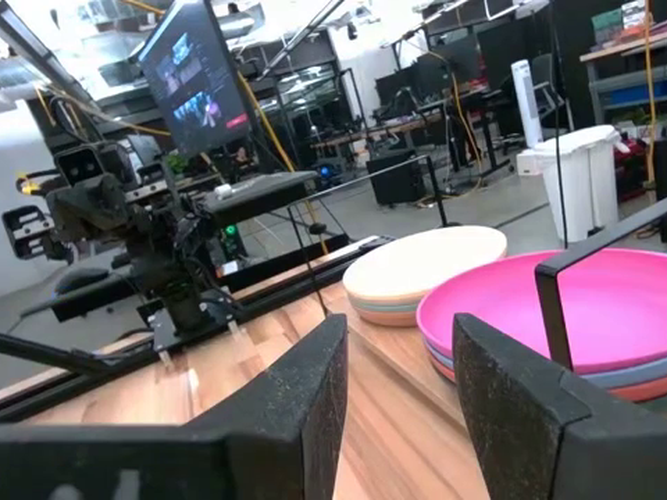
Question: camera to the point at (175, 365) longer than camera to the point at (198, 95)?
[A] Yes
[B] No
Answer: [B]

Question: Need to know if the point at (70, 385) is further from the camera than the point at (499, 100).
[A] No
[B] Yes
Answer: [A]

Question: How much distance separates the camera from the point at (438, 460)?
[A] 0.20 metres
[B] 0.12 metres
[C] 0.33 metres
[D] 0.07 metres
Answer: [C]

Question: Compute the norm of the vector from the point at (198, 95) to the point at (70, 385).
[A] 0.40 metres
[B] 0.28 metres
[C] 0.57 metres
[D] 0.82 metres
Answer: [D]

